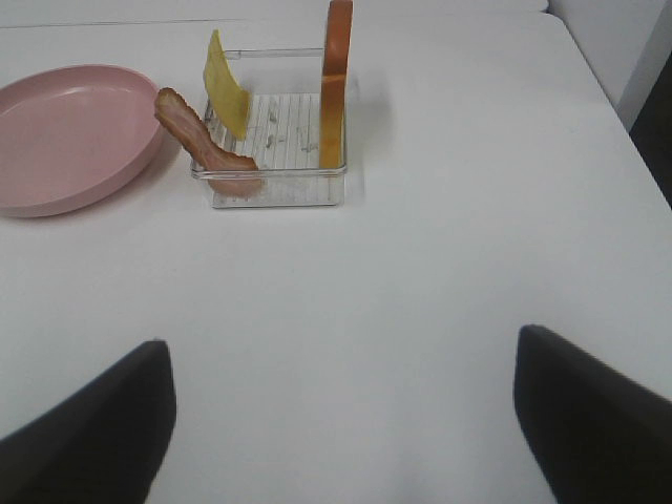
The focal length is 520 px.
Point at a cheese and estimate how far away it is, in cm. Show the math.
Position in the image: (226, 88)
Endpoints: (206, 53), (246, 132)
Span in the image = √((246 − 206)² + (132 − 53)²) = 89 px
Actual span ≈ 8.6 cm
Depth = focal length × actual span ÷ span in the image = 520 × 8.6 ÷ 89 = 50.2 cm
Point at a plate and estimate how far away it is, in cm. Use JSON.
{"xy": [68, 138], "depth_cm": 53.8}
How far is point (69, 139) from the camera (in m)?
0.54
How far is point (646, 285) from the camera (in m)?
0.41
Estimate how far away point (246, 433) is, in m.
0.34
